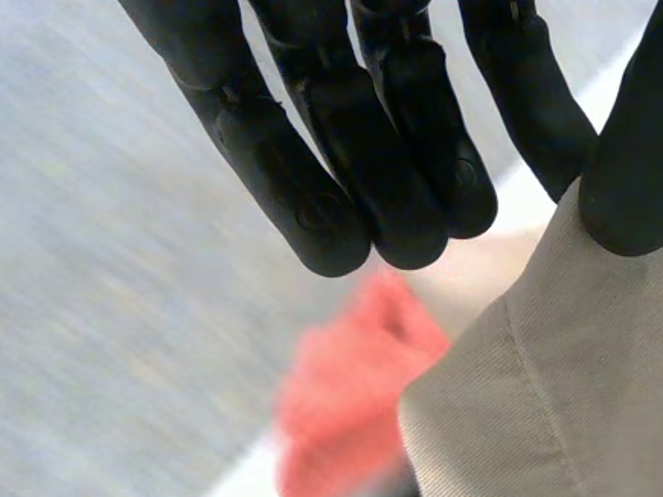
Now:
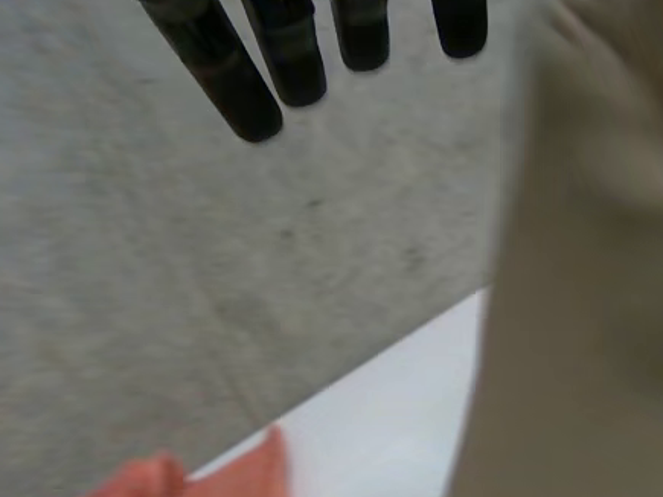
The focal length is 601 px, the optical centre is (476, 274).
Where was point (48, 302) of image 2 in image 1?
hidden
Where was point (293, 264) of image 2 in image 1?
hidden
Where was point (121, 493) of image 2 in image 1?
[375, 297]
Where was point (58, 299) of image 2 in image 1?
hidden
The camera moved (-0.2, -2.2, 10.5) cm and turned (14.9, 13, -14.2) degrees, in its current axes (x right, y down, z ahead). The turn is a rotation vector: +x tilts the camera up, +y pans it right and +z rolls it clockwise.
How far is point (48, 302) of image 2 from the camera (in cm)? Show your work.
In image 1: hidden, so can't triangulate
Depth ≈ 45.9 cm
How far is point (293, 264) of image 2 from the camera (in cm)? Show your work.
In image 1: hidden, so can't triangulate
Depth ≈ 57.3 cm
